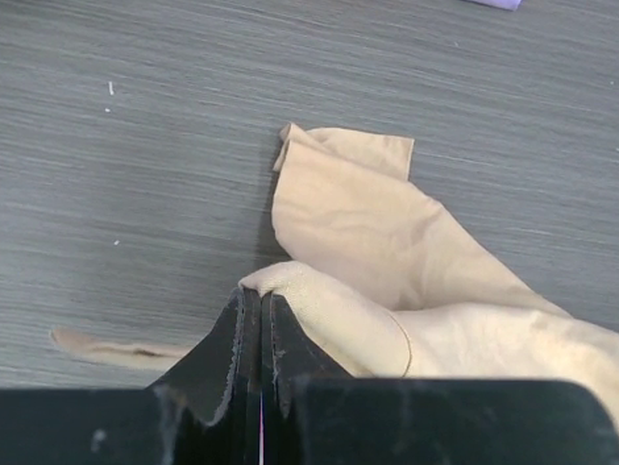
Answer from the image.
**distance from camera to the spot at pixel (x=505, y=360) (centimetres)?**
About 36.7 centimetres

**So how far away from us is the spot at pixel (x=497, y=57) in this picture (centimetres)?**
About 46.6 centimetres

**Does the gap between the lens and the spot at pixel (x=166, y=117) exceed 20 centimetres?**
Yes

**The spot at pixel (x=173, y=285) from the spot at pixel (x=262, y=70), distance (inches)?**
About 7.2 inches

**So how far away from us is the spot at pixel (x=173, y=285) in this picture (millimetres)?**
About 369 millimetres

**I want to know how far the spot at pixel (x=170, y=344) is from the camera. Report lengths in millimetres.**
About 361 millimetres

